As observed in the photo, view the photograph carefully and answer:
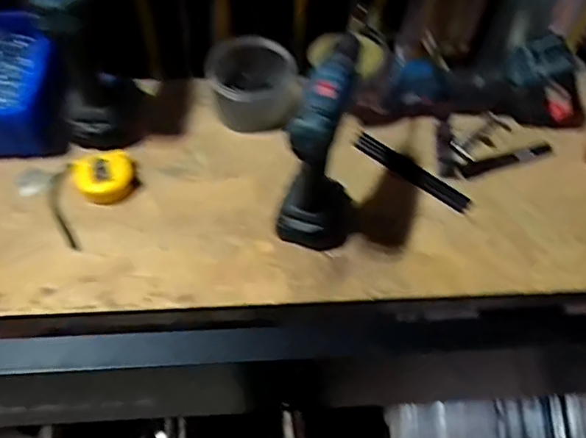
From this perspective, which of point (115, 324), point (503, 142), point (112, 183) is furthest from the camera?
point (503, 142)

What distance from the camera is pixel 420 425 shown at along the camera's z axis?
0.921 m

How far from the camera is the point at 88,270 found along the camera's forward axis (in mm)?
619

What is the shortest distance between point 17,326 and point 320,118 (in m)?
0.402

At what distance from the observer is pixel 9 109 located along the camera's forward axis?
0.676m

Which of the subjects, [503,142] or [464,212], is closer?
[464,212]

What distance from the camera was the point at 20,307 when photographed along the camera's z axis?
0.592 m

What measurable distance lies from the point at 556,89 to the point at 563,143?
0.078m

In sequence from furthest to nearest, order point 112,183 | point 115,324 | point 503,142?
point 503,142
point 112,183
point 115,324

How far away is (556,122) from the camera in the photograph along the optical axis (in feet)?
2.523

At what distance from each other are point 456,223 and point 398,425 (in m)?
0.437

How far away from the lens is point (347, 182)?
70.0 centimetres

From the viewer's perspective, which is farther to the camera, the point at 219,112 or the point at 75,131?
the point at 219,112

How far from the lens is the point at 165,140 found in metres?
0.758

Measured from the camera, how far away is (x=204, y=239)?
0.647 m

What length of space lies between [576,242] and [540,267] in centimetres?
6.9

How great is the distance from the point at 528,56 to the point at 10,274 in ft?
2.305

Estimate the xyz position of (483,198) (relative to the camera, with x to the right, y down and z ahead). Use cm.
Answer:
(25.2, -2.7, 70.8)

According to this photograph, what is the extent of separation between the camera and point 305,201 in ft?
1.942

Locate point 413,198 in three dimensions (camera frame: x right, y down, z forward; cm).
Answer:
(15.7, -2.6, 69.6)

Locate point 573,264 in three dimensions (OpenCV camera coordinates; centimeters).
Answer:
(34.3, 5.5, 65.3)

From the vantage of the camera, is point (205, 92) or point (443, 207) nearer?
point (443, 207)

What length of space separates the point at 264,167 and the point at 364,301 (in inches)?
8.76
